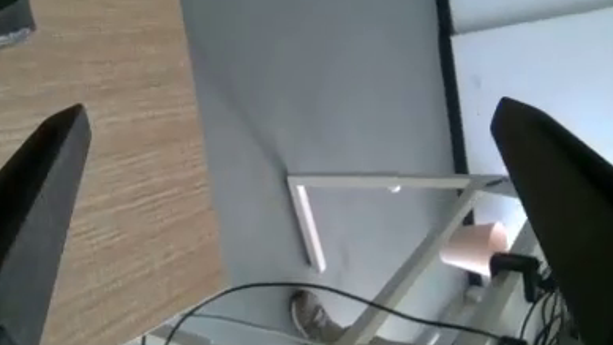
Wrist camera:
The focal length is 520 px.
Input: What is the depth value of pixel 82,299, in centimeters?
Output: 28.0 centimeters.
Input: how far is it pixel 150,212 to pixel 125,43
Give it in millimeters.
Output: 107 millimeters.
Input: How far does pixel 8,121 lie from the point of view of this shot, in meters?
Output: 0.244 meters.
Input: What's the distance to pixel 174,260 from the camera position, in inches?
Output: 13.1 inches.
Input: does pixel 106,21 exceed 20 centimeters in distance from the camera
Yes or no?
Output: Yes.
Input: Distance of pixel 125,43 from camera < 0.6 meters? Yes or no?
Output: Yes.
